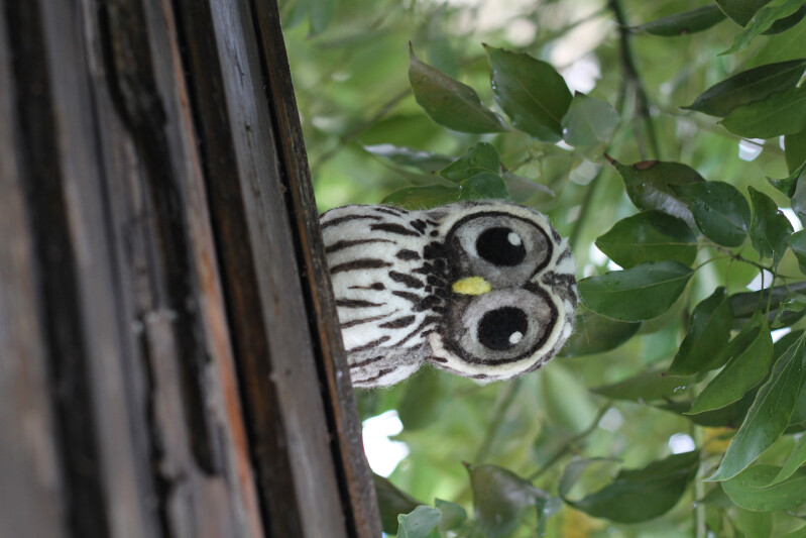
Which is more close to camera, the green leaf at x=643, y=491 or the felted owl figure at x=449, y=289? the felted owl figure
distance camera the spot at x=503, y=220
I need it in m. 0.480 m
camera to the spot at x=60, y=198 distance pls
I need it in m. 0.312 m
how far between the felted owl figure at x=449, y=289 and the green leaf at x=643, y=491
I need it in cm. 18.6 cm
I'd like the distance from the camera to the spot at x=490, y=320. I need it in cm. 47.2 cm
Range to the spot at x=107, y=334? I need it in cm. 31.2 cm
